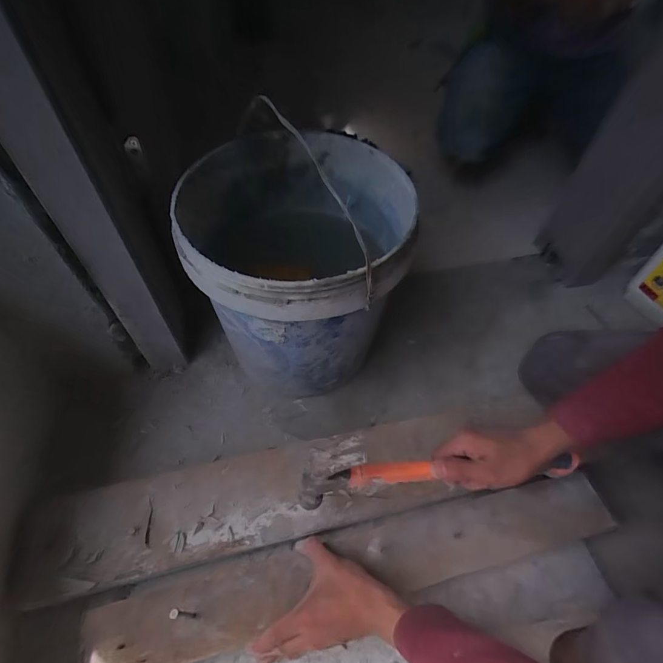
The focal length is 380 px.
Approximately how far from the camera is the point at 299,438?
24.52 inches

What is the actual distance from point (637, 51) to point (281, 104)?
97.6 cm

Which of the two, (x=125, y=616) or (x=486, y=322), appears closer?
(x=125, y=616)

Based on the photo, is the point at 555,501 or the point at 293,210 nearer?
the point at 555,501

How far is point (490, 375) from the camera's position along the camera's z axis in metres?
0.694

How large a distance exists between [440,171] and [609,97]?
1.435 feet

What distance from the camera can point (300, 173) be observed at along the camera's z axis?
0.593 m

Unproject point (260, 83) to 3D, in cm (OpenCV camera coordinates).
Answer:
(-20.6, -71.8, 109.2)

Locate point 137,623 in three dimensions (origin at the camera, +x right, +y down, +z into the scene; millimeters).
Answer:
(-217, 326, 421)

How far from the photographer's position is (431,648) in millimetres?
347

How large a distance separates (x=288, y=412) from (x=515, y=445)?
363mm

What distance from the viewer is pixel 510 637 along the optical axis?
0.418 metres

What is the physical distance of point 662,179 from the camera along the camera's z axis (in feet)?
2.132

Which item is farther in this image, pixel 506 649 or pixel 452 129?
pixel 452 129

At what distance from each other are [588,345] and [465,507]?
0.903 ft

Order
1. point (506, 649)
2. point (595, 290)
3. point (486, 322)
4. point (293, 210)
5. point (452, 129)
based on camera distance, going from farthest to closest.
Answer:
point (452, 129) → point (595, 290) → point (486, 322) → point (293, 210) → point (506, 649)

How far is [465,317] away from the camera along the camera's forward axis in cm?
78.8

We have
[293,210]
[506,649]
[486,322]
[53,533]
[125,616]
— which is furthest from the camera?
[486,322]

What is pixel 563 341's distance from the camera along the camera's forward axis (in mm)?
539

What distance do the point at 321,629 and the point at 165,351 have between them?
0.456 metres

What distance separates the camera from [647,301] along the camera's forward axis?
2.505 feet

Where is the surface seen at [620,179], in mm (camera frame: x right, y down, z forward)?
(492, -259, 646)

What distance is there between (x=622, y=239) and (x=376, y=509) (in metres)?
0.709
